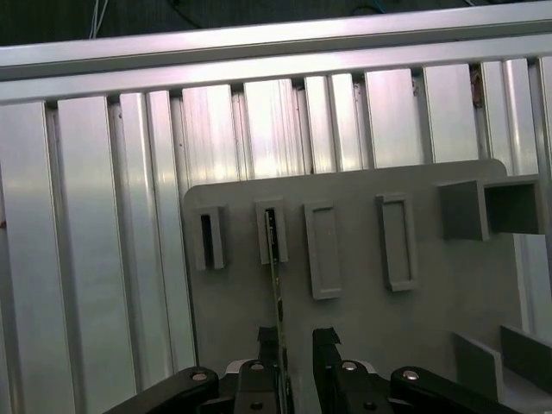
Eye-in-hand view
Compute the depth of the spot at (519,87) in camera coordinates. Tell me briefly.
The camera depth at the spot at (519,87) is 0.227 m.
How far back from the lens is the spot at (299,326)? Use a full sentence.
The image puts the spot at (299,326) at a depth of 0.212 m.
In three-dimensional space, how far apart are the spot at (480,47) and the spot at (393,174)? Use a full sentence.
Between the spot at (480,47) and the spot at (393,174), the distance is 0.108 m.
